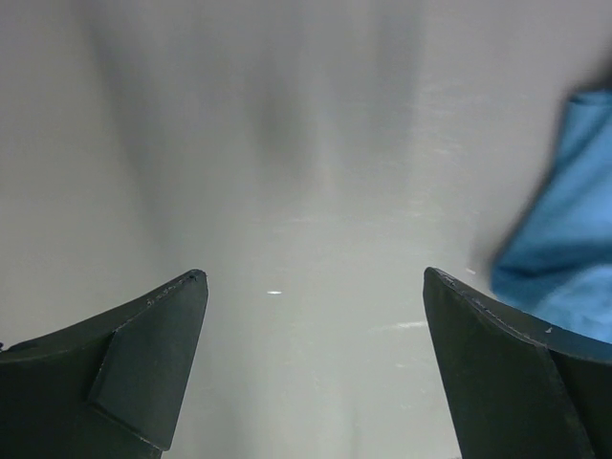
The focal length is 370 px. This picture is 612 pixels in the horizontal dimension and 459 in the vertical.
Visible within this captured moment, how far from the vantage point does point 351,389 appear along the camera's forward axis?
291mm

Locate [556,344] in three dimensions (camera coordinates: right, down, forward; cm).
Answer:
(4.9, 2.3, 7.3)

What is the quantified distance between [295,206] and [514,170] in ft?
0.420

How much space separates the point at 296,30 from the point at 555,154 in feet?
0.517

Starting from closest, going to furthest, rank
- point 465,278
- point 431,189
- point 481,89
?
point 481,89 → point 431,189 → point 465,278

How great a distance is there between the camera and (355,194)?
21.1 cm

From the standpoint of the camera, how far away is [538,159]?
0.211m

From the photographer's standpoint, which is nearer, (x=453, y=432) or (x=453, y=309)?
(x=453, y=309)

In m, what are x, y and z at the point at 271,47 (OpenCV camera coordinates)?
(-0.018, -0.084, 0.171)

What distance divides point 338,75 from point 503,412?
15.3 centimetres

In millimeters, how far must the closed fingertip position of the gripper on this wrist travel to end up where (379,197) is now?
83

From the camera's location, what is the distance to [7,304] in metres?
0.223

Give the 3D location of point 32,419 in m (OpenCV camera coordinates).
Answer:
(-0.046, 0.031, 0.061)

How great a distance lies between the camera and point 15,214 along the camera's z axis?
0.645ft

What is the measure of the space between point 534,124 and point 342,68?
0.110 metres

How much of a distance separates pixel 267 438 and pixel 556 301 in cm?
24.3

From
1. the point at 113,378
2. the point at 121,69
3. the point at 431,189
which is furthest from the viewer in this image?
the point at 431,189

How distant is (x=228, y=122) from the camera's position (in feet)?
0.607

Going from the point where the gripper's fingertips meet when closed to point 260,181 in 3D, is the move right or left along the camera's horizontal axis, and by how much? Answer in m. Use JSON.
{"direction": "left", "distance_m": 0.028}

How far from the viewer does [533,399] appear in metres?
0.073

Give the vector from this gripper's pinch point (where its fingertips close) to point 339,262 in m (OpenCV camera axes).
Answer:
(0.017, 0.001, 0.083)

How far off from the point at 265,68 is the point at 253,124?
0.027 metres

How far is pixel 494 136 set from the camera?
20.2cm

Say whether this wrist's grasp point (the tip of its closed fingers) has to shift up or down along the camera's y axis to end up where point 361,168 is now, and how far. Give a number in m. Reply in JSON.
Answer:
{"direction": "up", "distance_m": 0.053}

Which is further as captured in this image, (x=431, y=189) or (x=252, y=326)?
(x=252, y=326)

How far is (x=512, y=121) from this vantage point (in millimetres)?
199

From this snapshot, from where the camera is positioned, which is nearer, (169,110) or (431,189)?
(169,110)
